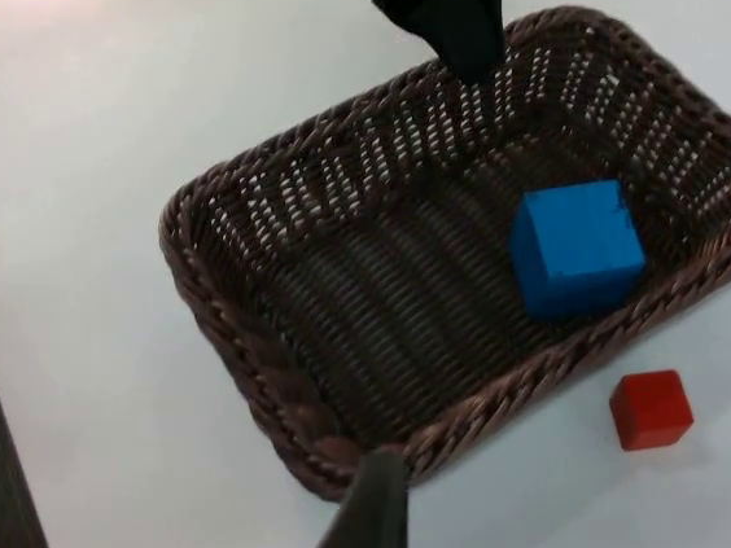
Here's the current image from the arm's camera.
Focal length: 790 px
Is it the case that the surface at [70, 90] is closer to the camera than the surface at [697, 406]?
nope
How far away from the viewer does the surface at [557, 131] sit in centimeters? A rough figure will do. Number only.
50
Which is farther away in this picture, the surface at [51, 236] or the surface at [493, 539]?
surface at [51, 236]
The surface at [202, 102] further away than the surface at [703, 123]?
yep
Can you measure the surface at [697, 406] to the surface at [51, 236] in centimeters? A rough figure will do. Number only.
37
